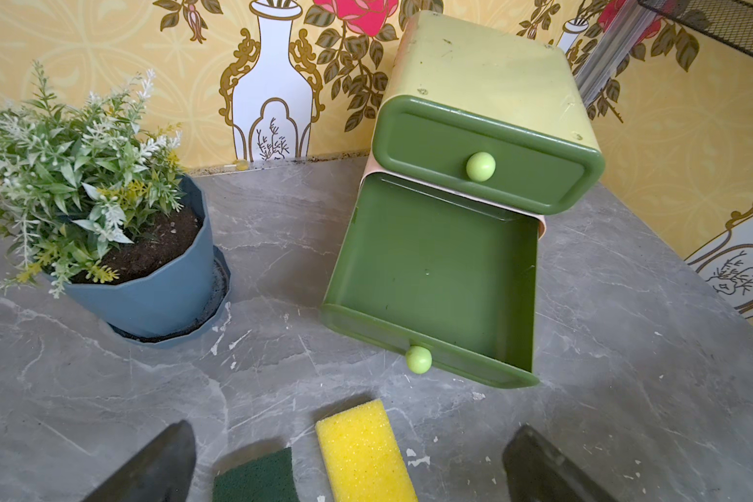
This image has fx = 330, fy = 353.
If the end effector travels 0.1 m straight along where it's pointed, does it stop short of the bottom drawer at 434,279?
[A] Yes
[B] No

[A]

How far does the hand have to reach forward to get level with the round light green knob at 482,164?
[A] 0.471 m
[B] 0.982 m
[C] 0.226 m
[D] 0.108 m

[C]

I need to line up with the bottom drawer. How far sideways?
[A] 0.100 m right
[B] 0.100 m left

[A]

pointing at the round light green knob at 482,164: required horizontal and vertical move
[A] 0.121 m right, 0.028 m down
[B] 0.121 m left, 0.028 m up
[C] 0.121 m right, 0.028 m up
[D] 0.121 m left, 0.028 m down

[C]

